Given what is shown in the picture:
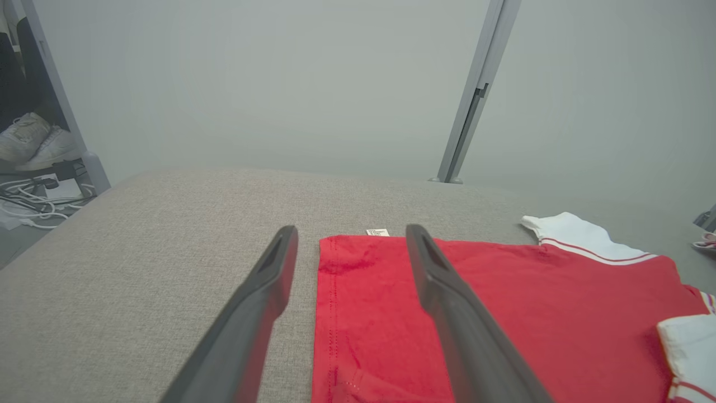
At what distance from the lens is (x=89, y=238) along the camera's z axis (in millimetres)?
288

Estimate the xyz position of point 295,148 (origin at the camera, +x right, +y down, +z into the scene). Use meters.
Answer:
(-0.169, -0.177, 0.735)

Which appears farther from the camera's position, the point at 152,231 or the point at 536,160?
the point at 536,160

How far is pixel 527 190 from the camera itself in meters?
0.845

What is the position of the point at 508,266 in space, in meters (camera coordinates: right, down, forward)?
(0.164, 0.057, 0.299)

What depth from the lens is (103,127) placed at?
0.679 meters

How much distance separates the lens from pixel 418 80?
2.136ft

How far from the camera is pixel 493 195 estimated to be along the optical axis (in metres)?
0.467

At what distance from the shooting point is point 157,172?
440 mm

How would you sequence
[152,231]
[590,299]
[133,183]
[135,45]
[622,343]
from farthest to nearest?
[135,45] → [133,183] → [152,231] → [590,299] → [622,343]

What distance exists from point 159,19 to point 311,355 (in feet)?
2.418

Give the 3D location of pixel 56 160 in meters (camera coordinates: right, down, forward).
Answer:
(-1.233, -0.219, 1.057)

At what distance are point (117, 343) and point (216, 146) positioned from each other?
62.4 cm

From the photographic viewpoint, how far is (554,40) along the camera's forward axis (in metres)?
0.614

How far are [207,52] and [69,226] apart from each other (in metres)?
0.474

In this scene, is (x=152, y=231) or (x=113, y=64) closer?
(x=152, y=231)

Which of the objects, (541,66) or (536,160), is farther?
(536,160)

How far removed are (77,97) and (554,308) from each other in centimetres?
102.3

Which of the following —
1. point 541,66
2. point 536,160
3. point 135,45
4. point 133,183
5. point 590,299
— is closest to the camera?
point 590,299

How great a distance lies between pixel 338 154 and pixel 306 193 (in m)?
0.374

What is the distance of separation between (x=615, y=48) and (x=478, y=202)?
60.3 cm

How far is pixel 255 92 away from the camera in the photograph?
25.60 inches

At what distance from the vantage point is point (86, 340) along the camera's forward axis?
0.197m
